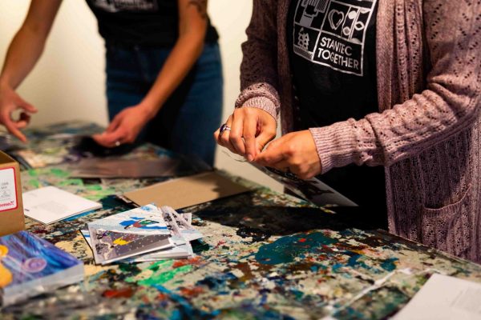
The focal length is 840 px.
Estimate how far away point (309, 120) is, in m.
1.673
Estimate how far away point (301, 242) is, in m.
1.504
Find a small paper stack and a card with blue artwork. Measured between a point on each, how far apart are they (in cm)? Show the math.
Small paper stack: at (141, 236), depth ≈ 147.3 cm
Card with blue artwork: at (123, 244), depth ≈ 145.7 cm
Gap across the image ≈ 3.1 cm
Depth gap = 147.3 - 145.7 = 1.6 cm
Total distance = sqrt(gap across the image^2 + depth gap^2) = sqrt(3.1^2 + 1.6^2) = 3.5 cm
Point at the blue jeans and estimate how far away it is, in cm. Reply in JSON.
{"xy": [179, 108], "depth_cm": 213.8}
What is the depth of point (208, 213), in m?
1.646
